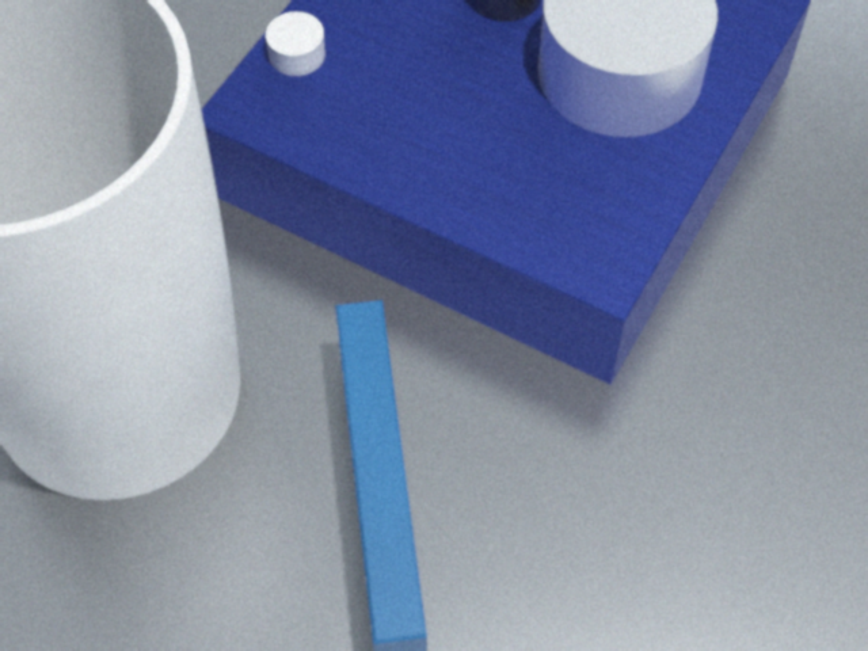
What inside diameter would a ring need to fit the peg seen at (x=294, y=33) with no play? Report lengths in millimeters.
17mm

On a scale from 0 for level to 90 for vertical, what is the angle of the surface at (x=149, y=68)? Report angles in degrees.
90°

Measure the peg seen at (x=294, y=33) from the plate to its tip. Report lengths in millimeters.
9mm

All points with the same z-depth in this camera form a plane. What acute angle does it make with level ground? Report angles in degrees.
31°

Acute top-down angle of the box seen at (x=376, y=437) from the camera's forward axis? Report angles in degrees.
8°

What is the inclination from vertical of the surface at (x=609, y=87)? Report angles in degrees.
0°

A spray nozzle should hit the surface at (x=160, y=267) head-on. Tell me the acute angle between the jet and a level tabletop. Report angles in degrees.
0°

